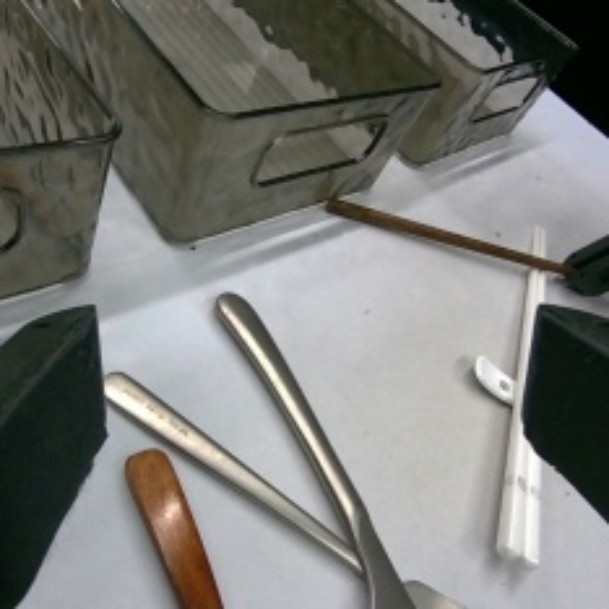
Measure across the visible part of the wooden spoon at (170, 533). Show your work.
Actual size ≈ 1.3 cm
Edges: (154, 540), (192, 524)
Apparent size = √((192 − 154)² + (540 − 524)²) = 41 px
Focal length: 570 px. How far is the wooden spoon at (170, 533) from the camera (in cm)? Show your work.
Depth = focal length × actual size ÷ apparent size = 570 × 1.3 ÷ 41 = 18.1 cm
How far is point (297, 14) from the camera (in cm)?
35.6
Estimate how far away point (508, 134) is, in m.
0.461
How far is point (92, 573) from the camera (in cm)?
17.5
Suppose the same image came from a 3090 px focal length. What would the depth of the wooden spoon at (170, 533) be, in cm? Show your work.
Depth = focal length × actual size ÷ apparent size = 3090 × 1.3 ÷ 41 = 98.0 cm
